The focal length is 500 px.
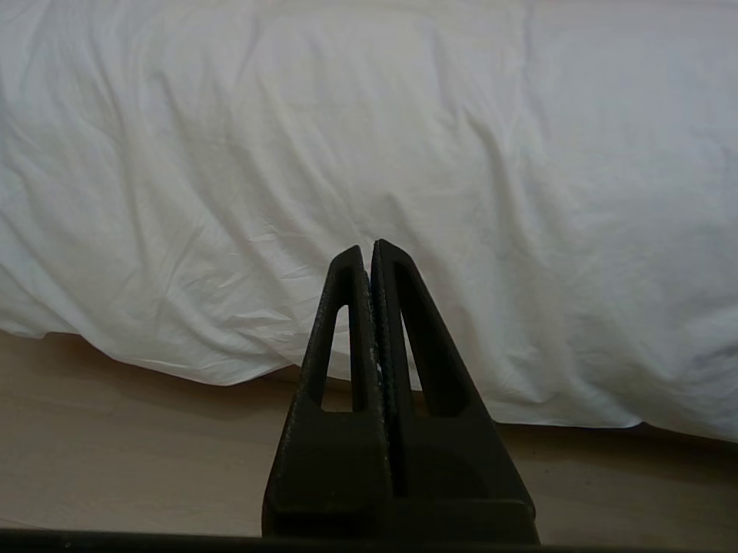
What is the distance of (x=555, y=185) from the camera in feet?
1.585

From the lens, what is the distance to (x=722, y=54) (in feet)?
1.684

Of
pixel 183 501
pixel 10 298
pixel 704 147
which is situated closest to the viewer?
pixel 704 147

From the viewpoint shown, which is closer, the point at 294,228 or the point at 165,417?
the point at 294,228

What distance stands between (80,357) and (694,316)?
0.961 metres

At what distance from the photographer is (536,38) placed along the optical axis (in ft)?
1.785

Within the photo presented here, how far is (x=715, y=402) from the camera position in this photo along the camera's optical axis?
55.3 centimetres

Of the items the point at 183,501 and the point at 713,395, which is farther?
the point at 183,501

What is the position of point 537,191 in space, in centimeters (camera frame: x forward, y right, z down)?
(48.5, 15.7, -8.0)

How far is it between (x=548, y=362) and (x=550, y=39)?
34.1cm

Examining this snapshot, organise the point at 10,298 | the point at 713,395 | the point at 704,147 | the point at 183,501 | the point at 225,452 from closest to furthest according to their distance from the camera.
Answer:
the point at 704,147 < the point at 713,395 < the point at 10,298 < the point at 183,501 < the point at 225,452

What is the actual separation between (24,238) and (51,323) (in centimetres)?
12.3

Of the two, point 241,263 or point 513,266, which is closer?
point 513,266

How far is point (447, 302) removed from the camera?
0.525 m

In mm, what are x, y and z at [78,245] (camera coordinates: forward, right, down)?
(559, -340, -37)

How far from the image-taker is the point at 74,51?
1.770ft

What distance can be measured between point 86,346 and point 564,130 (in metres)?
0.900

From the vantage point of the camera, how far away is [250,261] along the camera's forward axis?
1.825 feet

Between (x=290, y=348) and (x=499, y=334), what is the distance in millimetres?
236

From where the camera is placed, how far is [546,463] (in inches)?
32.13

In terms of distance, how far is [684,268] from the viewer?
1.595ft

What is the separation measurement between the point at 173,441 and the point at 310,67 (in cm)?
62.1

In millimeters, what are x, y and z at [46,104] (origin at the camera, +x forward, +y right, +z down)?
(535, -364, -195)
